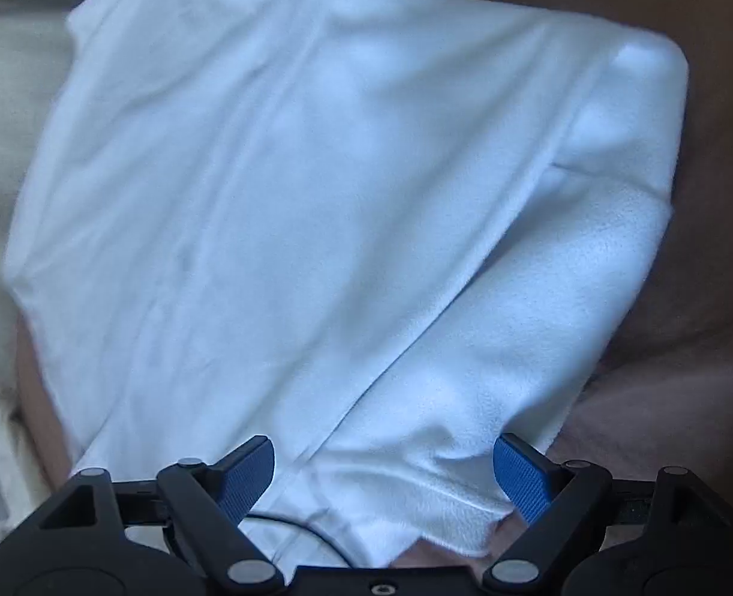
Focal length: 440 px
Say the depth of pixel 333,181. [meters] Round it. 0.19 meters
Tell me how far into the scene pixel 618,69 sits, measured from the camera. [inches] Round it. 4 inches
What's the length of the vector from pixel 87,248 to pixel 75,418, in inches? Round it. 7 inches
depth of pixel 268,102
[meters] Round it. 0.21 meters
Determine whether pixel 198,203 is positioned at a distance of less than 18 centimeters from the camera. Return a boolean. false
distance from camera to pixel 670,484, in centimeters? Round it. 7 centimeters
